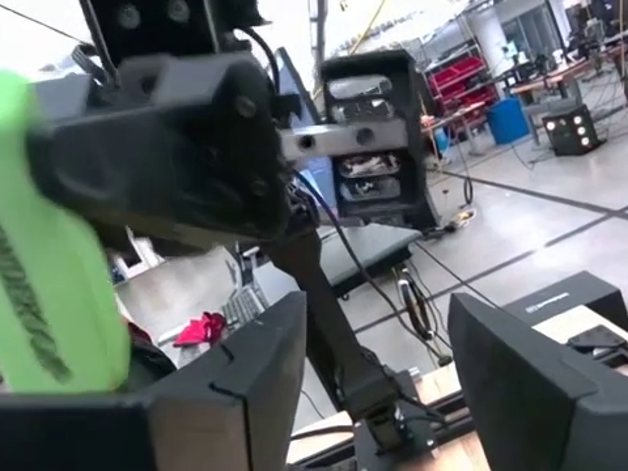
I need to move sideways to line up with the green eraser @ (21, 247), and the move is 0.066 m left.
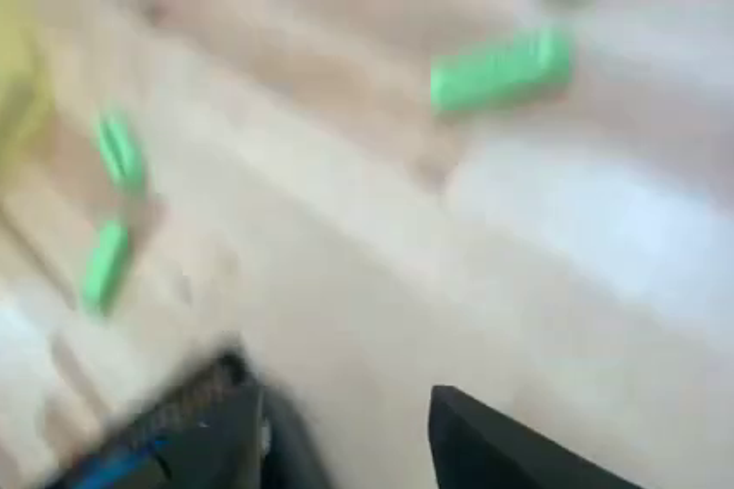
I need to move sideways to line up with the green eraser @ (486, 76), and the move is 0.076 m right.
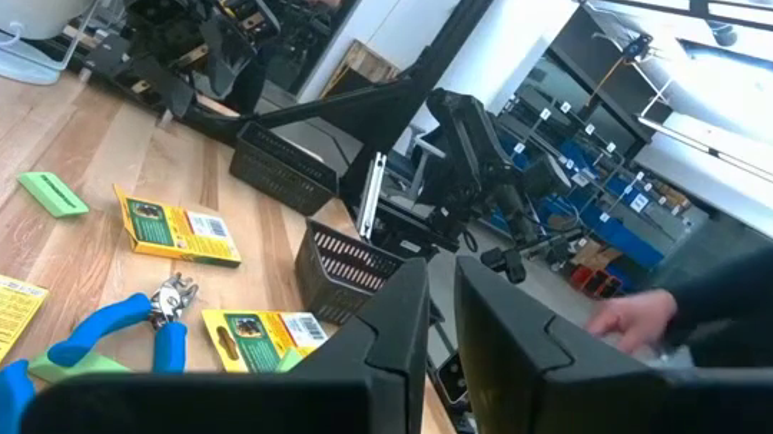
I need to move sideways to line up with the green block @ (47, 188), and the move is 0.291 m left.
